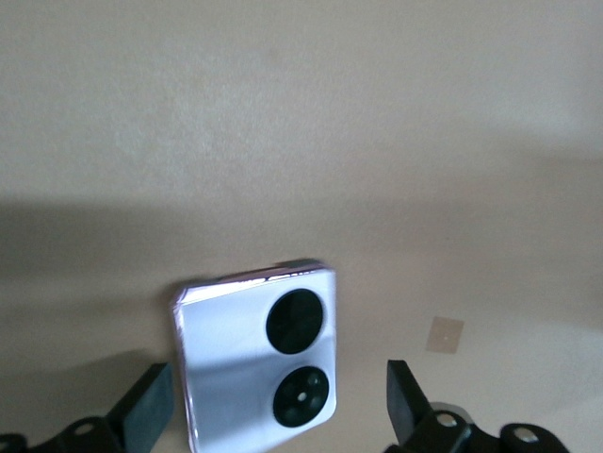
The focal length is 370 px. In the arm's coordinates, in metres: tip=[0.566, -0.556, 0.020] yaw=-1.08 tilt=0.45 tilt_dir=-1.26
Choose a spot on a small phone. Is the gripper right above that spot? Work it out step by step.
Small phone: at (256, 329)
Spot straight below the gripper: (266, 349)
Gap right in the picture ≈ -0.005 m
Gap up in the picture ≈ 0.012 m
Picture right, in the arm's axes = (cos(yaw), sin(yaw)) = (cos(-1.08), sin(-1.08)) = (0.471, -0.882)
Picture up, in the arm's axes = (-sin(yaw), cos(yaw)) = (0.882, 0.471)
Move = gap right · picture right + gap up · picture up = -0.005 · (0.471, -0.882) + 0.012 · (0.882, 0.471) = (0.008, 0.010) m
New position = tip + move = (0.566, -0.556) + (0.008, 0.010) = (0.574, -0.546) m
Length of the move = √(0.008² + 0.010²) = 0.013 m
Lined up (within 0.02 m)? 0.013 < 0.02, so yes
